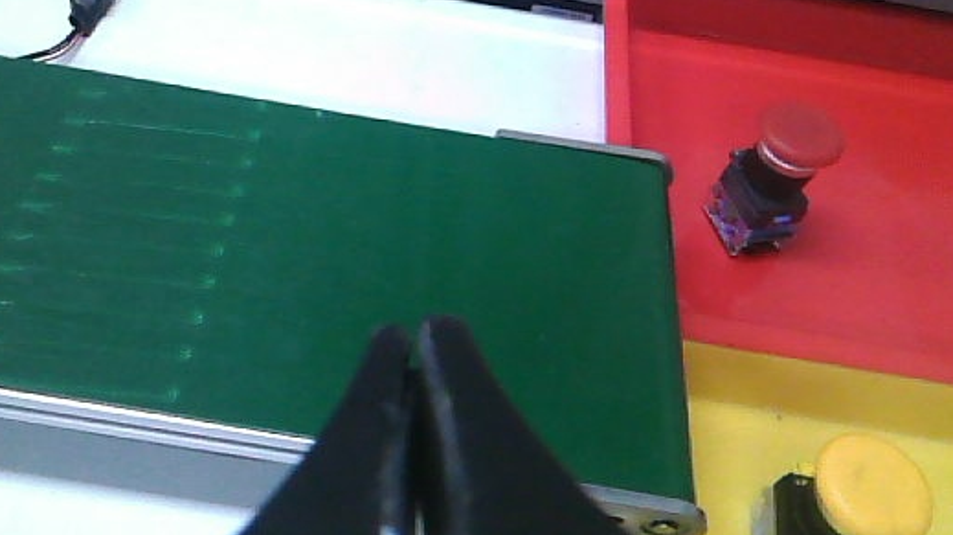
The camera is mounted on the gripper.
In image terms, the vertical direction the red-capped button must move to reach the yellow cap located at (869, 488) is down.
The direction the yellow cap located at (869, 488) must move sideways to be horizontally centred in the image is left.
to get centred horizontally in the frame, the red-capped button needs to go left.
